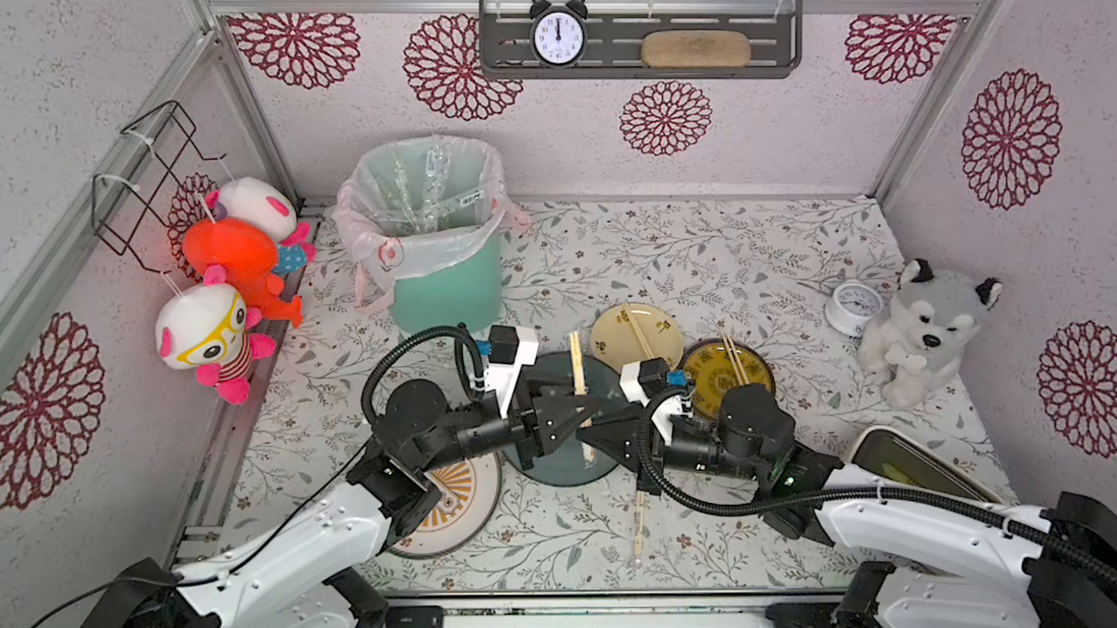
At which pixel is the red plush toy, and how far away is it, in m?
(244, 250), 0.910 m
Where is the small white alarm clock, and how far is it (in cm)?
(854, 303), 103.6 cm
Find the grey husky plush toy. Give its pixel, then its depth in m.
(914, 347), 0.863 m
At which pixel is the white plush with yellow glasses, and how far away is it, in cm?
(208, 330), 80.2 cm
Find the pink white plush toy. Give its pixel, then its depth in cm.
(248, 201), 95.4 cm
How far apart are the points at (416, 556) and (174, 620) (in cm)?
39.6
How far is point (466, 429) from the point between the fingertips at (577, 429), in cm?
13.5
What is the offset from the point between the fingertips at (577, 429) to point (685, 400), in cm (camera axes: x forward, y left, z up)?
-6.3, -11.1, 4.8
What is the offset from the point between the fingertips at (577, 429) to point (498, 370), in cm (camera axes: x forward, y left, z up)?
-7.8, 8.3, 8.1
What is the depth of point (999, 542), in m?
0.469
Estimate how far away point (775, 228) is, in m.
1.200
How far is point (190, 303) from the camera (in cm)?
82.2
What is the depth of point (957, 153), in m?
1.060
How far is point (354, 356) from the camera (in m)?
1.020
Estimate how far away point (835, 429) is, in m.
0.932
